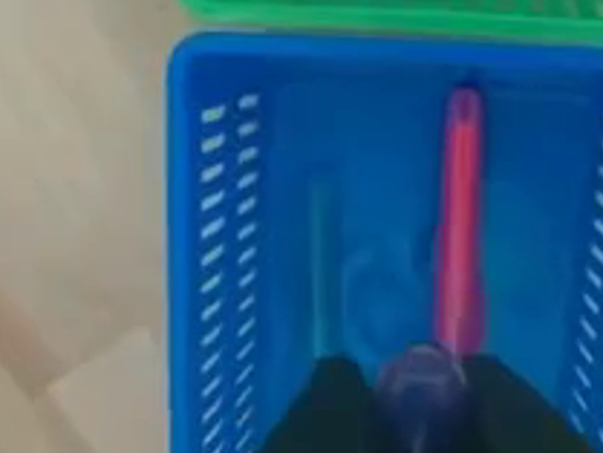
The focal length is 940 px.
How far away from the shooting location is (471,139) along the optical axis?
0.25 meters

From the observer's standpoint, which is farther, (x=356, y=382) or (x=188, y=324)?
(x=188, y=324)

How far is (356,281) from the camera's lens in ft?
0.89

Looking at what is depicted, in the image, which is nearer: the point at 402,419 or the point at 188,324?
the point at 402,419

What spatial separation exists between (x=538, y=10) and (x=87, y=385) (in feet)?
0.59

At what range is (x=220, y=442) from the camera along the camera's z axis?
9.90 inches

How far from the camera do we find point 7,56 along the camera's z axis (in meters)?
0.27

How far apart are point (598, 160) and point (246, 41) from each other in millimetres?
101

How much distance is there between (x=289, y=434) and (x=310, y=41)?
13.1 cm

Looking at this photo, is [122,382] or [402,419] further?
[122,382]

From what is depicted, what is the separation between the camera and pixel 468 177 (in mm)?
251

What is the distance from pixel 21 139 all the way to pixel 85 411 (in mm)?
88

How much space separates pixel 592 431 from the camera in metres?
0.24

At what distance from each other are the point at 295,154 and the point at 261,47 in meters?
0.06

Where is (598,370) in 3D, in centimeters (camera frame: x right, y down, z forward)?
(7.7, 3.7, 24.0)

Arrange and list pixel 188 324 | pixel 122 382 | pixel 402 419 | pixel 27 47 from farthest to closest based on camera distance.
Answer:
pixel 122 382
pixel 27 47
pixel 188 324
pixel 402 419

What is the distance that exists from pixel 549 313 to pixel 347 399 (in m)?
0.19

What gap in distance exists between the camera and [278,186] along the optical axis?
26.6cm

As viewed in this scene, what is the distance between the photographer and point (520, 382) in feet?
0.31

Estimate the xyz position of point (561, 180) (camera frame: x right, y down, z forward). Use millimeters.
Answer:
(71, -12, 255)

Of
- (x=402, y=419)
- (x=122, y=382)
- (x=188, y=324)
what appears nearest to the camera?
(x=402, y=419)

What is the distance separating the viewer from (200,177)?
220 mm

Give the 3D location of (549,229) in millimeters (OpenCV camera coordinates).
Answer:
(69, 1, 259)
